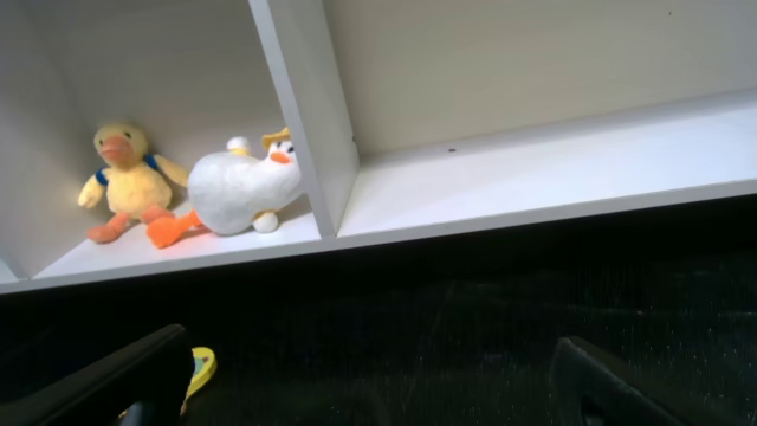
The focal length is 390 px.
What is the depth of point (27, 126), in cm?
38.8
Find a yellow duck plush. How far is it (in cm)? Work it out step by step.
Position in the image: (135, 184)
Edges: (120, 236), (146, 138)
Apparent span = √((146 - 120)² + (236 - 138)²) = 101 px
True span ≈ 11.6 cm
Distance = focal length × true span / apparent span = 390 × 11.6 / 101 = 44.8 cm
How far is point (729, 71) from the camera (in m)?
0.423
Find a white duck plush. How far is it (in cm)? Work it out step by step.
Position in the image: (243, 187)
Edges: (215, 154), (229, 233)
Apparent span = √((229 - 215)² + (233 - 154)²) = 80 px
True span ≈ 7.2 cm
Distance = focal length × true span / apparent span = 390 × 7.2 / 80 = 35.1 cm
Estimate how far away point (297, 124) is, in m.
0.277
